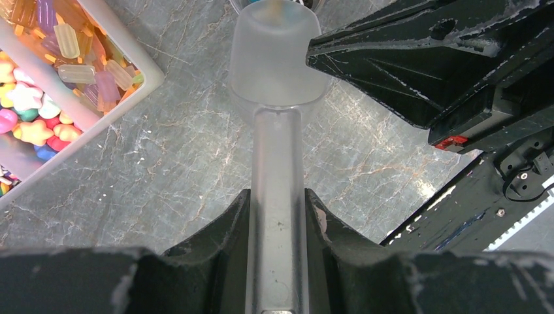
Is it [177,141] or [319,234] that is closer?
[319,234]

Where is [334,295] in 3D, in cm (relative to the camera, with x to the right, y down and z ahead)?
(1.0, 2.6, 5.4)

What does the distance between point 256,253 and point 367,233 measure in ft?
0.907

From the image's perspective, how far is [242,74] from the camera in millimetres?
163

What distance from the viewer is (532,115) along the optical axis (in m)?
0.104

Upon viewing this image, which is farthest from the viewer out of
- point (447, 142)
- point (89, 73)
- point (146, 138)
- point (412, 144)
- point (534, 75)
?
point (412, 144)

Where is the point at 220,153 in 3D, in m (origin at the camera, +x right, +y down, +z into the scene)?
(-0.066, -0.005, 0.308)

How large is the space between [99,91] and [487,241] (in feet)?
1.619

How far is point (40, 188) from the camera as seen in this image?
0.977ft

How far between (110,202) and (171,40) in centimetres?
18.7

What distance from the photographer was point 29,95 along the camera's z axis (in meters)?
0.234

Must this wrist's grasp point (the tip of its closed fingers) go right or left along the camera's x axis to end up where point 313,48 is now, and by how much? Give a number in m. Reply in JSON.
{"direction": "right", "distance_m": 0.020}

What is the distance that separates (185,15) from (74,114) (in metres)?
0.133

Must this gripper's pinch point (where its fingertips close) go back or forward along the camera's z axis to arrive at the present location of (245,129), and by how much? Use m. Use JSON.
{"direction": "forward", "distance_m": 0.154}

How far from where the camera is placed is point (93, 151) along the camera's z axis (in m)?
0.293

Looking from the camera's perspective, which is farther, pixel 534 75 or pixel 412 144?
pixel 412 144

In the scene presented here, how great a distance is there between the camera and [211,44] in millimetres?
275

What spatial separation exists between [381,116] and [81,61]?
0.297 meters

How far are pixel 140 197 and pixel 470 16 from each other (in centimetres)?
32.3

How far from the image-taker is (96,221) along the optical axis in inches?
12.42

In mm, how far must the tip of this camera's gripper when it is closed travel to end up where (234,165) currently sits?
173

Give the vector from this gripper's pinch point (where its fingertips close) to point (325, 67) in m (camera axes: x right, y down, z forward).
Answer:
(0.027, -0.071, 0.014)

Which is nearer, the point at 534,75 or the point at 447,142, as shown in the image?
the point at 534,75

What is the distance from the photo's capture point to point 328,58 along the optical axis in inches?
6.09

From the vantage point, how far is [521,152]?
0.343 m

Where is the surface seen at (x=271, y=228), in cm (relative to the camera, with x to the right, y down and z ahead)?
(-0.4, 3.0, 12.1)

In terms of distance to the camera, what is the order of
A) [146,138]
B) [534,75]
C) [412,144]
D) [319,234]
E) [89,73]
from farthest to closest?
[412,144], [146,138], [89,73], [534,75], [319,234]
